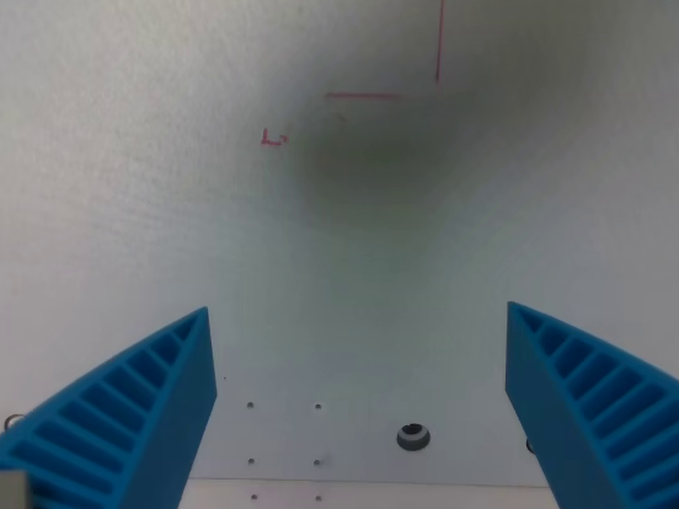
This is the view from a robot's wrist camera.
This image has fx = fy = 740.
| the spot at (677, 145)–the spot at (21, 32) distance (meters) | 0.29 |
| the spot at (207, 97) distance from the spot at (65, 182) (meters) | 0.08 |
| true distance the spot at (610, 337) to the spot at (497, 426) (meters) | 0.08 |
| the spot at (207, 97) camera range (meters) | 0.34 |
